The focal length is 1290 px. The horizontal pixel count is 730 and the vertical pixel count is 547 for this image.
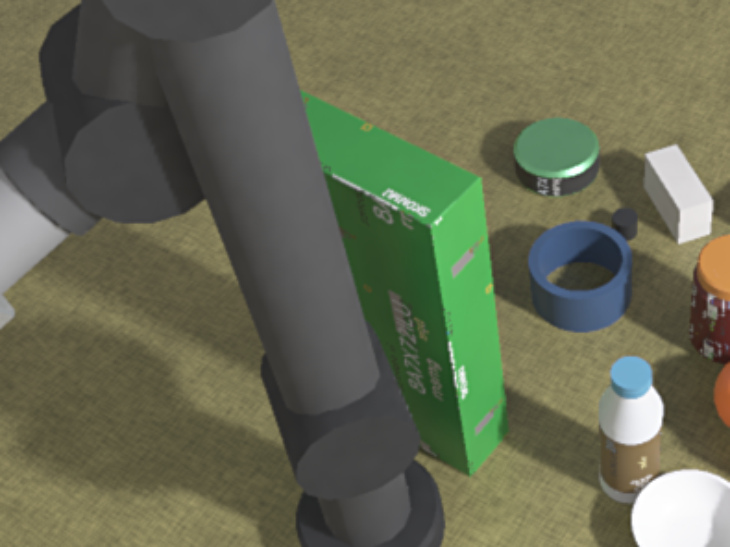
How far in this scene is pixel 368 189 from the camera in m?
0.869

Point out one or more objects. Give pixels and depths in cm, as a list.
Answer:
- bottle (629, 431): 95.4 cm
- can (557, 158): 125.0 cm

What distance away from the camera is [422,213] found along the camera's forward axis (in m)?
0.847

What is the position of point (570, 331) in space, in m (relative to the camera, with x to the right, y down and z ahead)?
(0.185, 0.053, 1.153)

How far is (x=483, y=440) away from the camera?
1.057 metres

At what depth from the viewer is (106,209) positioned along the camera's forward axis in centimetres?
73.4

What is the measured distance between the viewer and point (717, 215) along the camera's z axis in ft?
3.996

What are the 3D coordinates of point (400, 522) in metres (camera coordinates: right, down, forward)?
(0.028, 0.193, 1.001)

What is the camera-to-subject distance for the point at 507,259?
1.220 metres

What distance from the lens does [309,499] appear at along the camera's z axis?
1.040 m

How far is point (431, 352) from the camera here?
96.1cm
